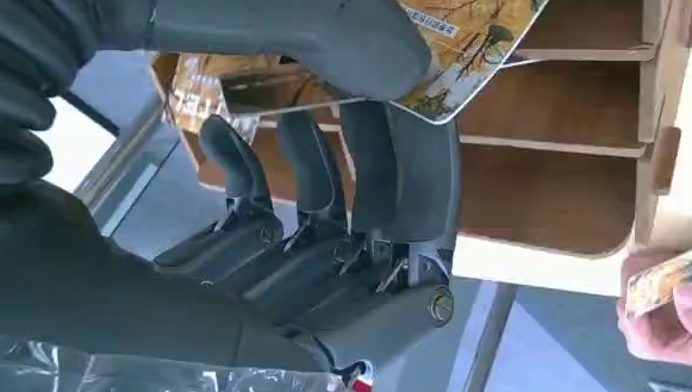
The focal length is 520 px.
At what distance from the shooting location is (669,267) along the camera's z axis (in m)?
0.322

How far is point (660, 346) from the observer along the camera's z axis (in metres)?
0.370

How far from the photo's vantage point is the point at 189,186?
3425 millimetres

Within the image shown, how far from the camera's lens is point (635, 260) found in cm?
38.8
